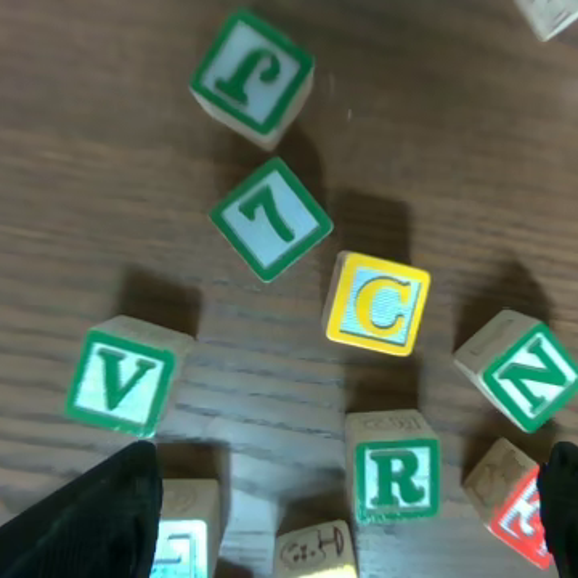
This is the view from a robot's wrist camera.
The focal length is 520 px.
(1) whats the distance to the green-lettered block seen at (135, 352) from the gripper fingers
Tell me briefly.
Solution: 10 centimeters away.
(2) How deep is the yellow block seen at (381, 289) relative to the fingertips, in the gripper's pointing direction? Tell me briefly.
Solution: Roughly 8 centimeters.
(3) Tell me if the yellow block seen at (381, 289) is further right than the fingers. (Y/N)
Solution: Y
